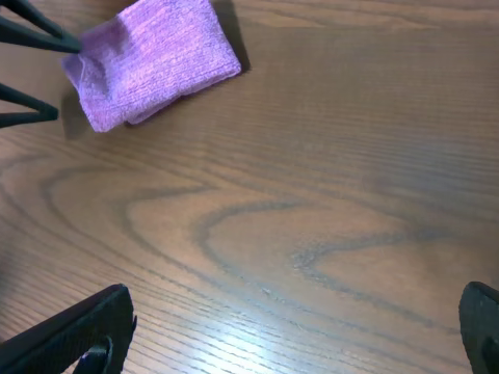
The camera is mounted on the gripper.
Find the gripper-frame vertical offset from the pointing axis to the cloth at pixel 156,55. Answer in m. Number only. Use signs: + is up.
0.051

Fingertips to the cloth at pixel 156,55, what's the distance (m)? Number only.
0.307

